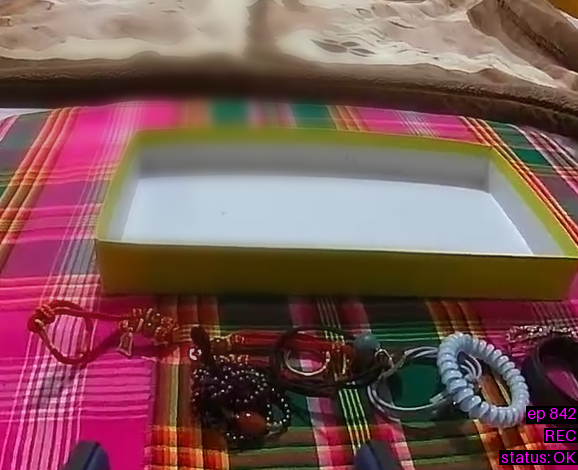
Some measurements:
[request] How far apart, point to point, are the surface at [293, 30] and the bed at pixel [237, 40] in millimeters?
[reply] 204 mm
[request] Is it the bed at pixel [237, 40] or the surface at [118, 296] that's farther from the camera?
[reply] the bed at pixel [237, 40]
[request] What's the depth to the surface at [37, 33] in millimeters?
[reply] 868 mm
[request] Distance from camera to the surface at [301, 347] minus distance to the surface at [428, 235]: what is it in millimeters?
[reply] -95 mm
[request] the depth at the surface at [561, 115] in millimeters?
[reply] 670 mm
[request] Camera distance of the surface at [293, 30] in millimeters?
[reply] 1093 mm
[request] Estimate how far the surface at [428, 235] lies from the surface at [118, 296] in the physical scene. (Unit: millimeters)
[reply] 199 mm
